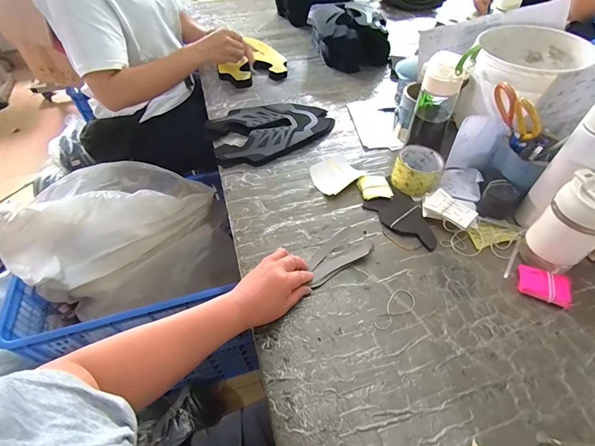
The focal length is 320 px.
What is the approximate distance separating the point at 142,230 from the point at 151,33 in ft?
1.590

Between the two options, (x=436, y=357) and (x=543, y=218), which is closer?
(x=436, y=357)

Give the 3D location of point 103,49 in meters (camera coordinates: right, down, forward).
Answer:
(-0.429, -0.385, 0.720)

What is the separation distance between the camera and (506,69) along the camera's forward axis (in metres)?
0.593

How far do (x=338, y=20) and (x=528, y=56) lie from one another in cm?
49.2

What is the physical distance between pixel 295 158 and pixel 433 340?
0.451 meters

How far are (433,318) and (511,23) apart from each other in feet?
2.089

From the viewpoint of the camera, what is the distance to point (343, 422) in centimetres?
39.8

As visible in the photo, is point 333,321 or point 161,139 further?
point 161,139

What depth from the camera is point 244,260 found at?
55.2 cm

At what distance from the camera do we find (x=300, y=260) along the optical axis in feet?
1.658

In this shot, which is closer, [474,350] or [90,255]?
[474,350]

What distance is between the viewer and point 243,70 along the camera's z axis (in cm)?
94.4

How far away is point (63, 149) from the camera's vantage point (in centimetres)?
150.4

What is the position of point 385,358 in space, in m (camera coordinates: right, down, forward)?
(0.121, 0.187, 0.447)

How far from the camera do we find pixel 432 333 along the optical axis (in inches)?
18.44

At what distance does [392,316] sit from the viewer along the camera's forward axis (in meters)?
0.485

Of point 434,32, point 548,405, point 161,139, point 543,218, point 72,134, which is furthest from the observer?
point 72,134

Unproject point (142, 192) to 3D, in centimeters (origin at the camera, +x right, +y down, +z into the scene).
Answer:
(-36.7, -7.2, 76.9)

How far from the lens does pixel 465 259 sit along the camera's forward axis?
54.9cm

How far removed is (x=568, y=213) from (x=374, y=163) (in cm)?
35.1

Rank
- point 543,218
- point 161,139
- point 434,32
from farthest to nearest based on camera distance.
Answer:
point 161,139 → point 434,32 → point 543,218

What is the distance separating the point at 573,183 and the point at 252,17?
1195 mm
